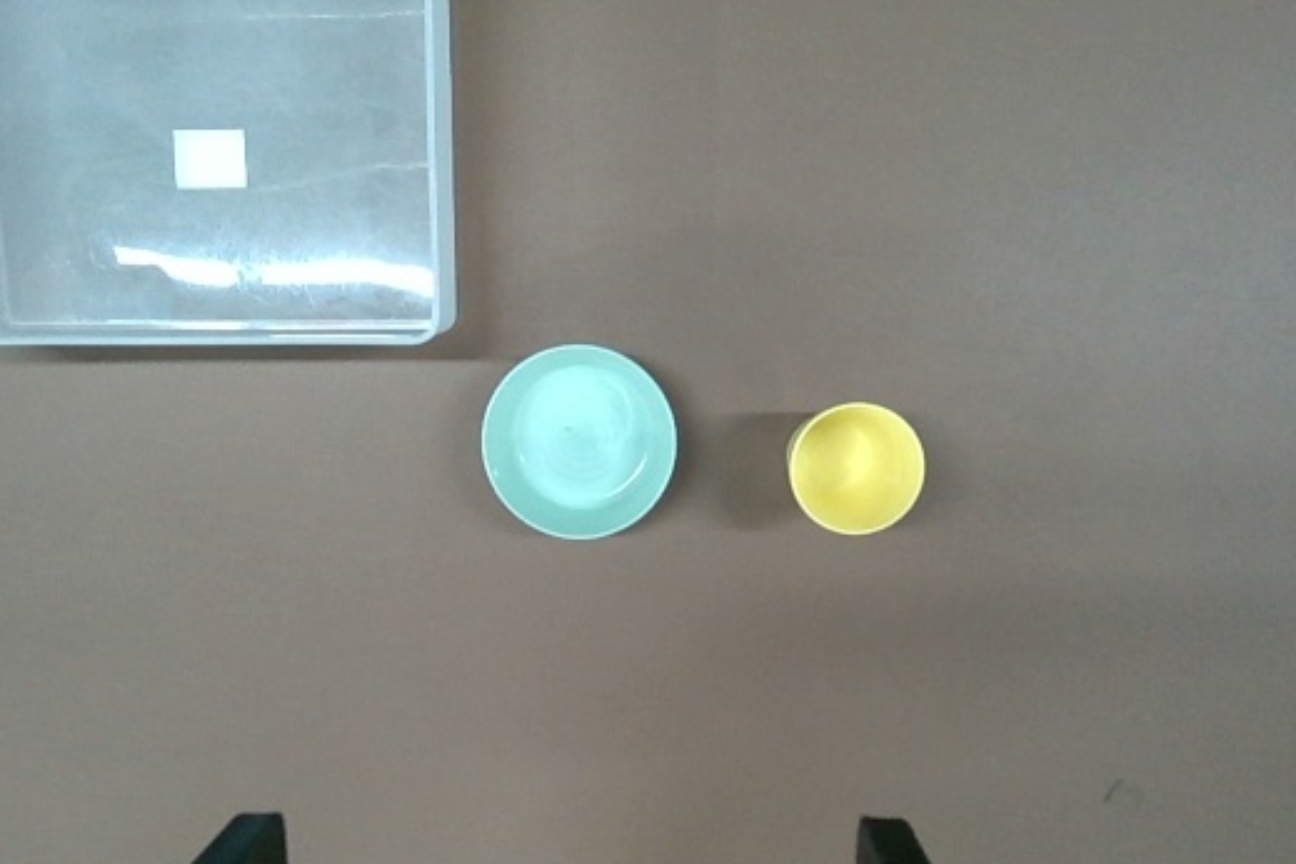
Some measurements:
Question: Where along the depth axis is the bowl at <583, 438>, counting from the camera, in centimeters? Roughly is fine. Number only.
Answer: 64

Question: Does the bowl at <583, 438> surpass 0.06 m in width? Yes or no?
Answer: Yes.

